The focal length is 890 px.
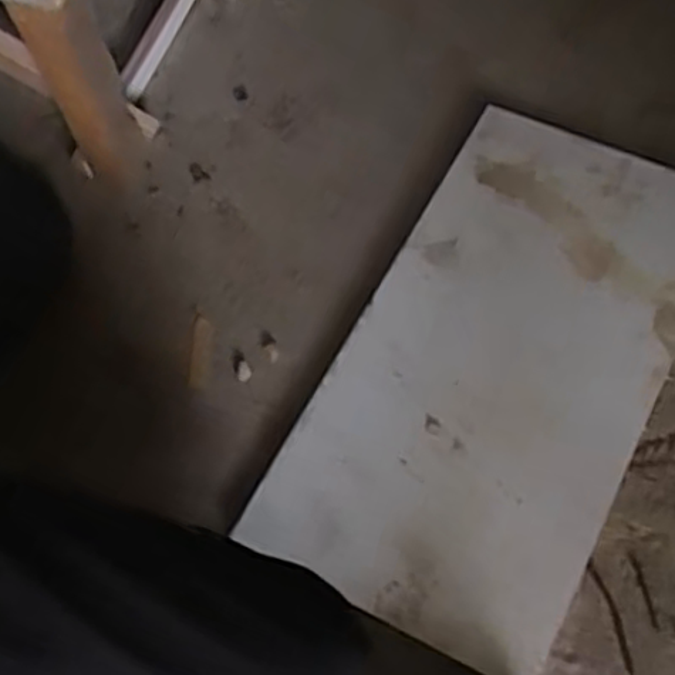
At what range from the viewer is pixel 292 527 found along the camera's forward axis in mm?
620

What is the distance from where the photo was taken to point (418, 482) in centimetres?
61.3

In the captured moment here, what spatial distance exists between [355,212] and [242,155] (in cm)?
11.6

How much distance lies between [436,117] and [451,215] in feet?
0.460

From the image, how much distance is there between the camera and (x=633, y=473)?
617 mm

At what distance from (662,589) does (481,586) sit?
125 millimetres

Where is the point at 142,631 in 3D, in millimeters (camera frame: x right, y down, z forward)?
(-80, 122, 373)

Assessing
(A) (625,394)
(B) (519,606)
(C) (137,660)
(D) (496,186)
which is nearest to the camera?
(C) (137,660)

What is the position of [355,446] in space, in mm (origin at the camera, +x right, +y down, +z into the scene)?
(13, 77, 626)

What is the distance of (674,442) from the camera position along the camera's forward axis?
2.059 feet

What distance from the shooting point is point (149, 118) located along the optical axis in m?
0.763

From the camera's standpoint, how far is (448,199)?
0.708m

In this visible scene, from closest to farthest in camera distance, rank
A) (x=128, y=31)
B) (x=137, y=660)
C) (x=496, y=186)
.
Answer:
(x=137, y=660)
(x=496, y=186)
(x=128, y=31)

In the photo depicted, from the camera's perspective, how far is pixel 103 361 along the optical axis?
0.694 metres

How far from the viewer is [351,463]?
620mm

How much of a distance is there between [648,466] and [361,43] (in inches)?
18.28

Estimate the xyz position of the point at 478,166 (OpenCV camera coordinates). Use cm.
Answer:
(11.5, -13.9, 72.6)

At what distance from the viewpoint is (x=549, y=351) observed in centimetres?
64.9

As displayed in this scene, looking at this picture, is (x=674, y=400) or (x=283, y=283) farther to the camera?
(x=283, y=283)

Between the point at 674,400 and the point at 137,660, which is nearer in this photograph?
the point at 137,660

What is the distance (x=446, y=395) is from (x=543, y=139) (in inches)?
9.41

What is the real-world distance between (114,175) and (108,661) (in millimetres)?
477

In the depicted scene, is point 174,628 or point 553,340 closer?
point 174,628
